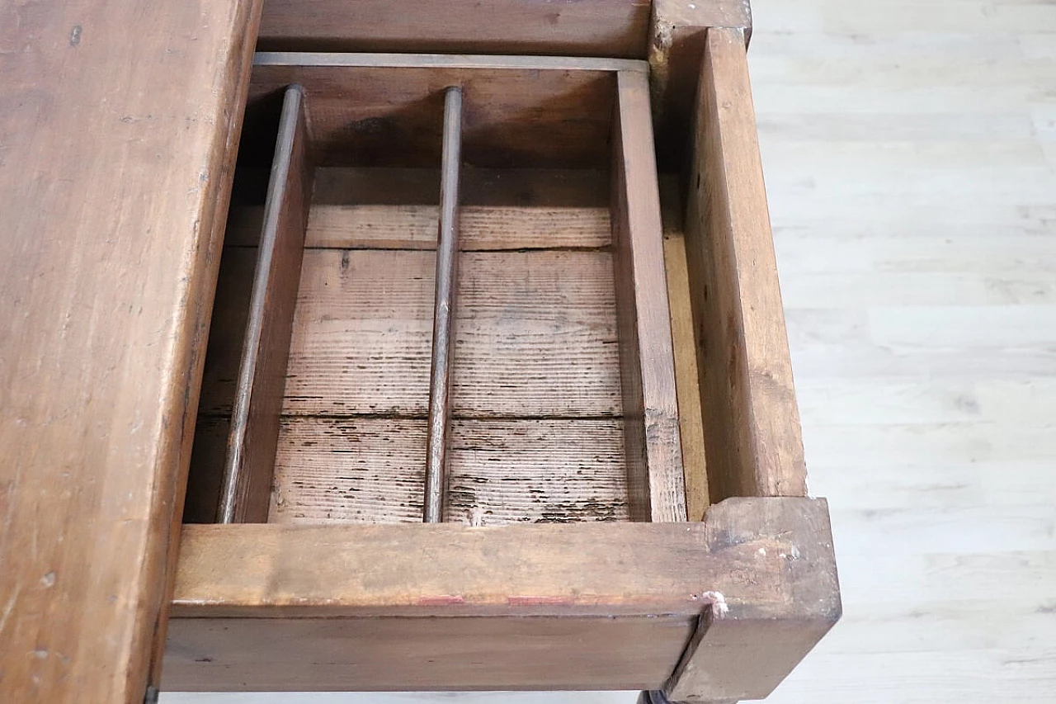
- camera to the open drawer at [495, 395] distance pls
- about 1.048 m
- What's the open drawer at [495, 395]'s width?
- about 0.450 m
